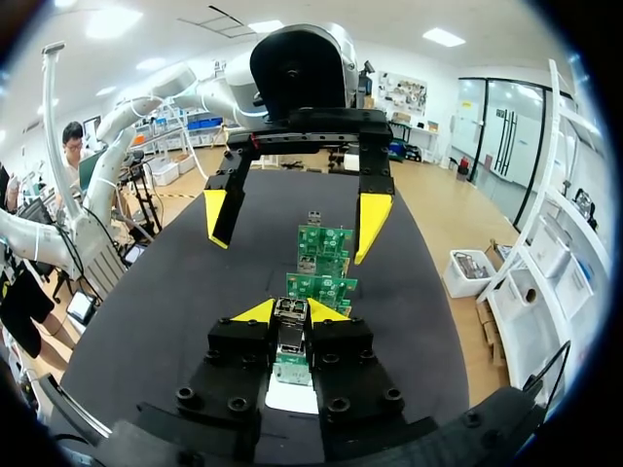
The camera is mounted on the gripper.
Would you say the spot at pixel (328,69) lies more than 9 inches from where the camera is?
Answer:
no
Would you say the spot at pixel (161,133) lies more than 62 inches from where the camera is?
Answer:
yes
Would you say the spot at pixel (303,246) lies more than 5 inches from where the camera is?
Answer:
yes
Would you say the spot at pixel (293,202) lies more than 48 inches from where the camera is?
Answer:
no
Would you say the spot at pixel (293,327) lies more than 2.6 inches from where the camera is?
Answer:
yes
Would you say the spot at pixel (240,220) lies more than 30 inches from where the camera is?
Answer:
no
